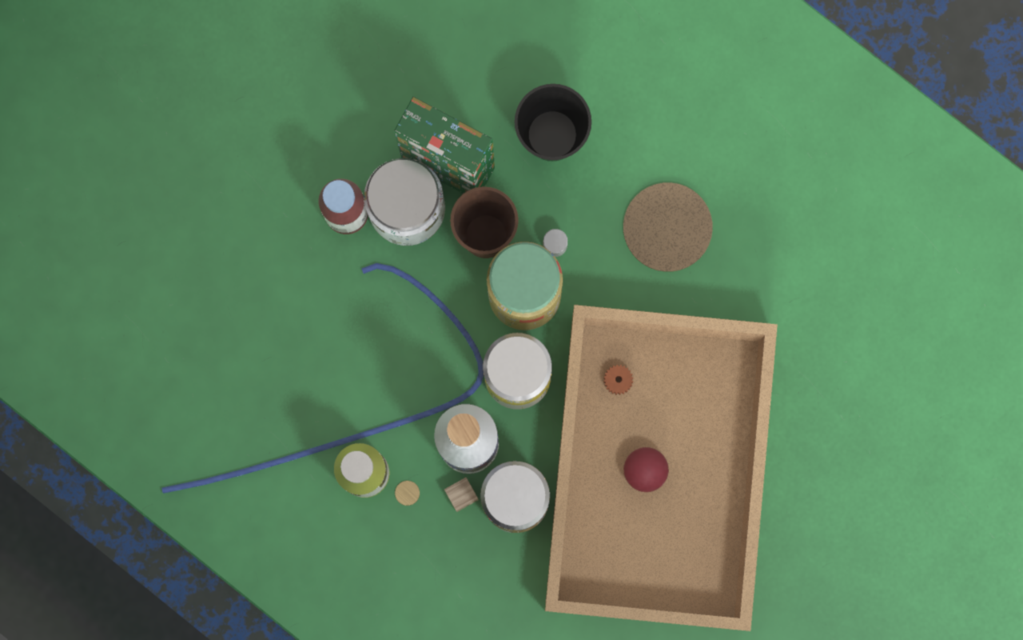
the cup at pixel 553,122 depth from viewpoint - 9.0 ft
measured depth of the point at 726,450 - 8.9 ft
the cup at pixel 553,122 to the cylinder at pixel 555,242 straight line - 0.4 ft
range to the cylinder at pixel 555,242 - 8.8 ft
